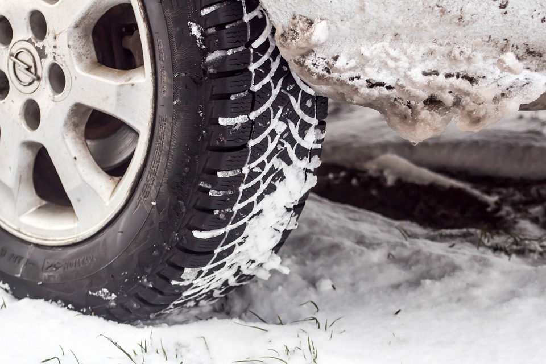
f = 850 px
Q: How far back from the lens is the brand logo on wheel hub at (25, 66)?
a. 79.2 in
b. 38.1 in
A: b
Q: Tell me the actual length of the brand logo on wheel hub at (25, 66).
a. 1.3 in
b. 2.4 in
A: b
